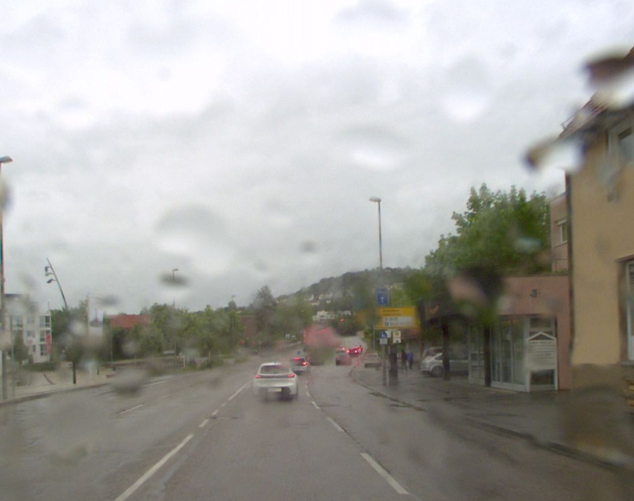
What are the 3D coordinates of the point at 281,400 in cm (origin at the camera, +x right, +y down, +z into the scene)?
(-135, 549, 2100)

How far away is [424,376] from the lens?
31.5m

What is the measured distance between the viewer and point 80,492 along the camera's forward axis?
21.0ft

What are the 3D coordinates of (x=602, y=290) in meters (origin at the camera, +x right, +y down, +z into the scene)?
(6.97, 1.10, 15.24)

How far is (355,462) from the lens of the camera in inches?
327

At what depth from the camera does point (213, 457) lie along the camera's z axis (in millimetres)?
8865

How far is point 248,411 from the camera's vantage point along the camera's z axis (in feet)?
56.1

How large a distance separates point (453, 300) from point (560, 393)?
33.5 feet

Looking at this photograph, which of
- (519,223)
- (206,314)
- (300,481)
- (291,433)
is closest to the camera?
(300,481)

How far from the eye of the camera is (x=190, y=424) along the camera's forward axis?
44.5ft

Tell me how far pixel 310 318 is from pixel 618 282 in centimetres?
1953

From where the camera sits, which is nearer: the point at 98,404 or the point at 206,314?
the point at 98,404

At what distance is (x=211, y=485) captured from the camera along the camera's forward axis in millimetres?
6668

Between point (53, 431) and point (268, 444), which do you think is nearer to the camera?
point (268, 444)

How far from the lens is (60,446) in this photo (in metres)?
10.5

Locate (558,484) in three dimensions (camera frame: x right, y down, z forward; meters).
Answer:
(2.87, 2.79, 6.95)

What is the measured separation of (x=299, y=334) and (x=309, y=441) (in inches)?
854

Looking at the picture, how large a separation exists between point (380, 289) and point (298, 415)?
57.9 feet

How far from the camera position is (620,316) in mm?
14408

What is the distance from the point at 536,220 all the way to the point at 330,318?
13.9 meters

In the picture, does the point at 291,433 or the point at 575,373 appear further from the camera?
the point at 575,373

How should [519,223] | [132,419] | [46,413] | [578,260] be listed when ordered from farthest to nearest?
[519,223]
[46,413]
[578,260]
[132,419]

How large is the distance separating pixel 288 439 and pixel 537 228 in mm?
27654
